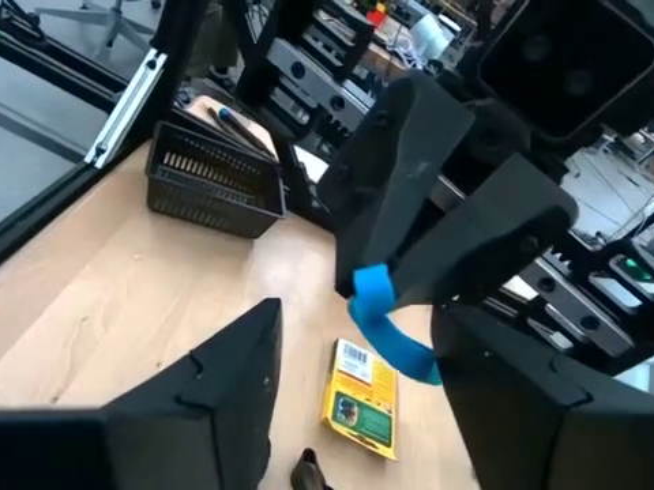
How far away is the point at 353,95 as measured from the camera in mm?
168

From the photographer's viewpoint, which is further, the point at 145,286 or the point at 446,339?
the point at 145,286

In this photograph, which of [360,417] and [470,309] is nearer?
[470,309]

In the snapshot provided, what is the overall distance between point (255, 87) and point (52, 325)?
0.267 metres

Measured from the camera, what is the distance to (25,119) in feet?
5.406

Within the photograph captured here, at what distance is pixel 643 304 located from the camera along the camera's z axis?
160mm

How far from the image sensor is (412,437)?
435 mm

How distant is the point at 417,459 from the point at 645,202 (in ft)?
15.534

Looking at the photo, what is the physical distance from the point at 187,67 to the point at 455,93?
44.3 centimetres

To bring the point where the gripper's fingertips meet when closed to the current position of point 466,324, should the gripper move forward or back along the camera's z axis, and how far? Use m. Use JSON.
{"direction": "back", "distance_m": 0.021}

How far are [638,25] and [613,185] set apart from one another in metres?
4.985

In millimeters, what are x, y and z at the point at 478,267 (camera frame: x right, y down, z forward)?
(50, 7, 147)

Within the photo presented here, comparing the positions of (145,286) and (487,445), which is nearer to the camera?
(487,445)

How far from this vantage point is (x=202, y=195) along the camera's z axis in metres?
0.461

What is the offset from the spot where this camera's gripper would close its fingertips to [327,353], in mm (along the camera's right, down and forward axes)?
(-9, 93, 349)

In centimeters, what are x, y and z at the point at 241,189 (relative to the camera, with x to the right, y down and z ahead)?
(-11.0, -7.1, 57.2)

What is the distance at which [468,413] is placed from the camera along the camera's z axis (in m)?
0.088

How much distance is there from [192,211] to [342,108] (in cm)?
34.4

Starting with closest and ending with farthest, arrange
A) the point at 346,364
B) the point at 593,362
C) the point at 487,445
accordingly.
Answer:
the point at 487,445 → the point at 593,362 → the point at 346,364

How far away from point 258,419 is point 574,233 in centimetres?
13.9

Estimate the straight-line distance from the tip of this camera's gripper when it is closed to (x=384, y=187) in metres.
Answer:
0.036

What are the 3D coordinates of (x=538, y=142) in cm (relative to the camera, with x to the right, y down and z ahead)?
(8.0, -3.9, 16.7)

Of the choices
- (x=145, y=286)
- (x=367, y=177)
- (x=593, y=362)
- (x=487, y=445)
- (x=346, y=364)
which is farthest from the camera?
(x=346, y=364)

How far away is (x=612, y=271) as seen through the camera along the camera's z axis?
0.162 m

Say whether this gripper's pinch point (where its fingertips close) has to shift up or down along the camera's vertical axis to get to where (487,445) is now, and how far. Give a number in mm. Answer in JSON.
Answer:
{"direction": "down", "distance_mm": 18}

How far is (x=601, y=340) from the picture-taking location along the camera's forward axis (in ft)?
0.526

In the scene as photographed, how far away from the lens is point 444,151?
0.446 ft
